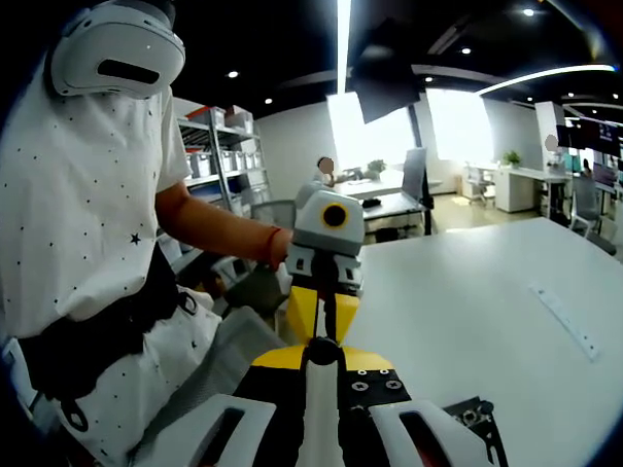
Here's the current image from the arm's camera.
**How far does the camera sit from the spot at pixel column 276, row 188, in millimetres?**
Maybe 4602 millimetres.

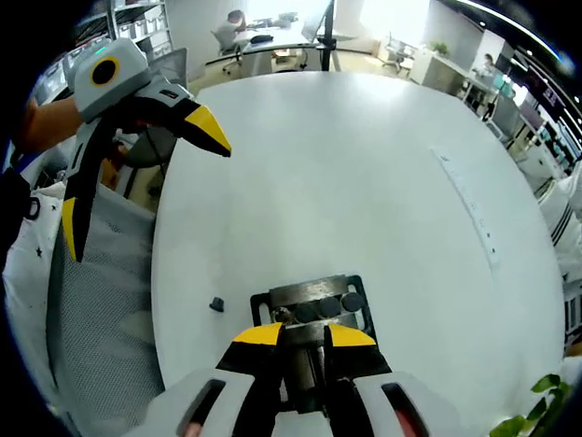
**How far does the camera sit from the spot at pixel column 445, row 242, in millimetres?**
Maybe 245 millimetres.

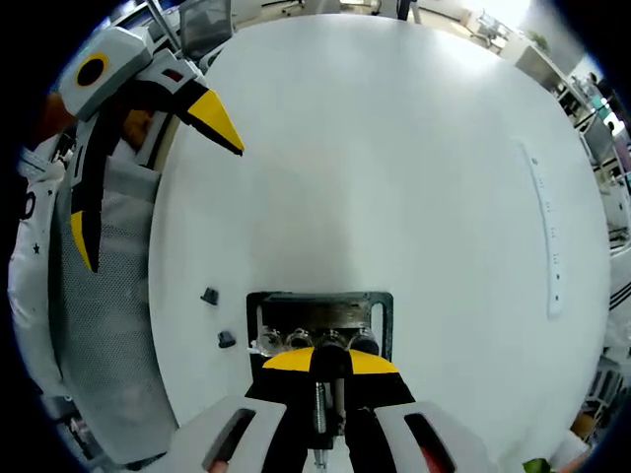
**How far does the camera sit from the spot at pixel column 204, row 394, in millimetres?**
Maybe 178 millimetres.

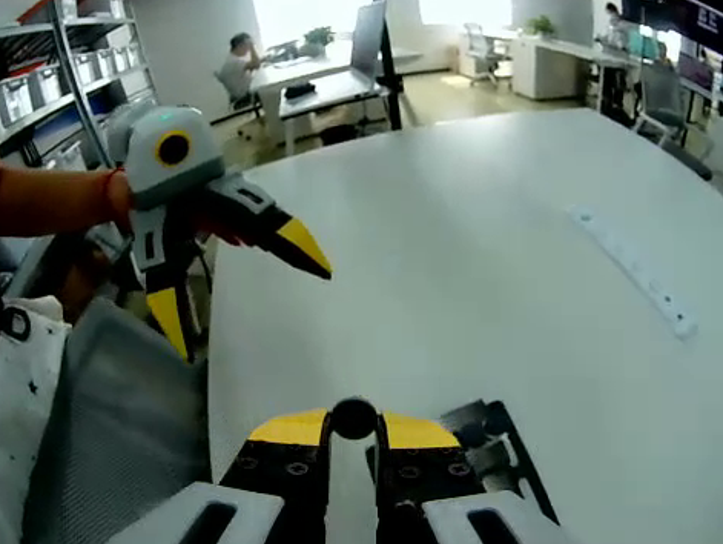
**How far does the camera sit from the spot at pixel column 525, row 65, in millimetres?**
Maybe 2800 millimetres.

